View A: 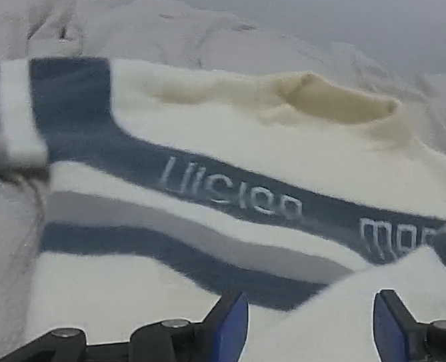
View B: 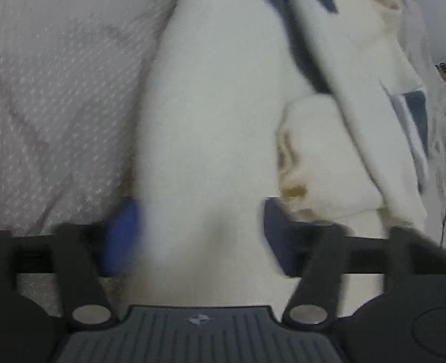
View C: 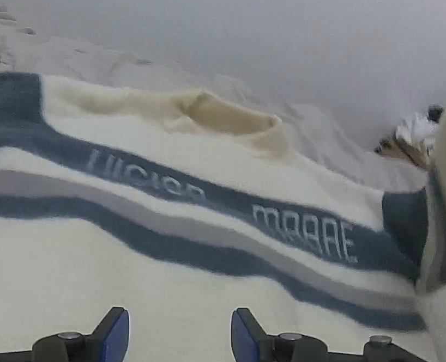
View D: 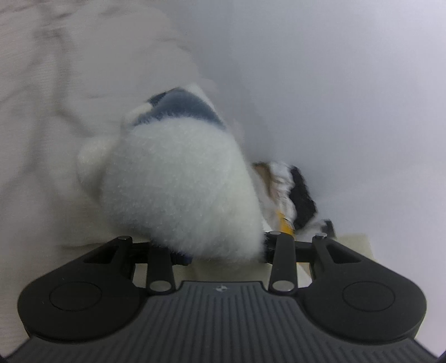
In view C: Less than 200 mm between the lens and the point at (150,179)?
no
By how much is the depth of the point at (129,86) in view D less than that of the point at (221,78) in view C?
535 mm
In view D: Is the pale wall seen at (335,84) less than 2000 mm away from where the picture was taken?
yes
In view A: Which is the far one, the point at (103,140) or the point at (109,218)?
the point at (103,140)
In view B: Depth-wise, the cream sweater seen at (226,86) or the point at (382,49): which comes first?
the cream sweater seen at (226,86)
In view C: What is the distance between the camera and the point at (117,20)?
1227 mm
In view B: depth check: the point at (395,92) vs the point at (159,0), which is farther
the point at (395,92)
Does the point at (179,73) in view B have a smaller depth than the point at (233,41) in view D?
yes
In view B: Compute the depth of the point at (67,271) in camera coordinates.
78 mm
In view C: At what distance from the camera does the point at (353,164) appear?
813 mm
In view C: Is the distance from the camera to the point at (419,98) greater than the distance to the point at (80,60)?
yes
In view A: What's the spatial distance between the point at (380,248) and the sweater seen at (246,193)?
137 mm
